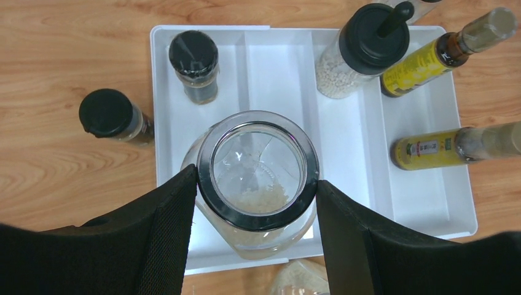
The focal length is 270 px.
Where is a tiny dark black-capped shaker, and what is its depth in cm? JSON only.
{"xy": [113, 119], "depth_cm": 21.3}
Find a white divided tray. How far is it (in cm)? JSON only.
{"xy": [353, 126], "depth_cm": 35.3}
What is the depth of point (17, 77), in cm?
30.1
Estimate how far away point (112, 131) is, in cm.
21.2
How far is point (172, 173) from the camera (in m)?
0.312
